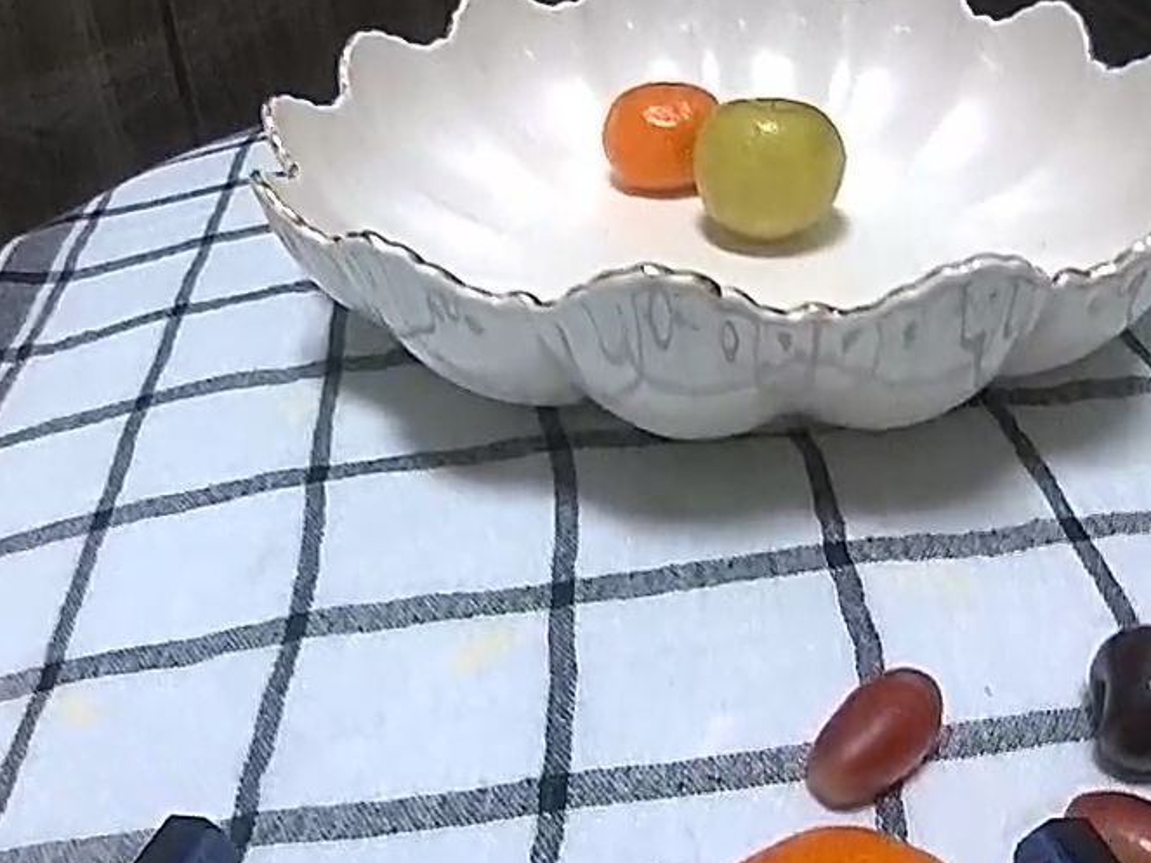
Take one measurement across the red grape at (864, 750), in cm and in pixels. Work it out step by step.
Physical size ~ 3.1 cm
Edge pixels: (815, 800), (934, 680)
Apparent size = sqrt((934 - 815)**2 + (800 - 680)**2) = 169 px
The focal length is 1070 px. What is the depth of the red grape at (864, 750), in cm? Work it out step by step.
Depth = focal length * physical size / apparent size = 1070 * 3.1 / 169 = 19.6 cm
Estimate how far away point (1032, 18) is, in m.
0.34
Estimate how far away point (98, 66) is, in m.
0.48
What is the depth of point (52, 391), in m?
0.31
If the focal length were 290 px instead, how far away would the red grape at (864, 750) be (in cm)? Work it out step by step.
Depth = focal length * physical size / apparent size = 290 * 3.1 / 169 = 5.3 cm
